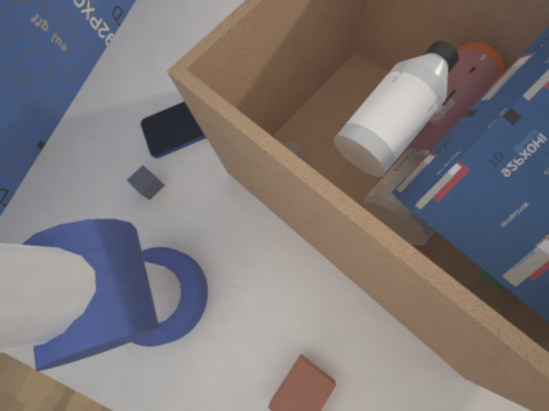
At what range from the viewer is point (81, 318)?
0.23 metres

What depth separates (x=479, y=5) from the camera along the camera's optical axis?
13.13 inches

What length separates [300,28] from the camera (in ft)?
1.16

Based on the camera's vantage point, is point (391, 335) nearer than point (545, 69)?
No

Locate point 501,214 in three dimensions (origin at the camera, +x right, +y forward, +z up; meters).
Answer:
(0.175, 0.245, -0.007)

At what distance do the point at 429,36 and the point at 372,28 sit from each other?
0.285 feet

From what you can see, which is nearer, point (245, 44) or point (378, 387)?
point (245, 44)

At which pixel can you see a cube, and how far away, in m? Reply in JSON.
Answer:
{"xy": [145, 182], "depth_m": 0.448}

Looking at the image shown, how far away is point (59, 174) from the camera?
0.50 m

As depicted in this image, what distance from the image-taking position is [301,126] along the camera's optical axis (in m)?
0.48

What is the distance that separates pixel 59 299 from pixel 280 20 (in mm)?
309

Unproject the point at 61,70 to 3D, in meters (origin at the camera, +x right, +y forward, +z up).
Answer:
(-0.340, 0.505, 0.215)

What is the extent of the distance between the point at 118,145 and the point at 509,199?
0.51 m

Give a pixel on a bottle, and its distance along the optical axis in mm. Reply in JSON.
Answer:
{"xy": [397, 110], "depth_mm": 267}

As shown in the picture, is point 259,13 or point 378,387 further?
point 378,387

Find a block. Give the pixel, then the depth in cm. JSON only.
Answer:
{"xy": [303, 388], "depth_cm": 35.8}

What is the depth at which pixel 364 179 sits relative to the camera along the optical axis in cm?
44.9

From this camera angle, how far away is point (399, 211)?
34.7 centimetres

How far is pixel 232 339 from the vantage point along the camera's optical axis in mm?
406

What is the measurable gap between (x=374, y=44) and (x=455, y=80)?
189mm
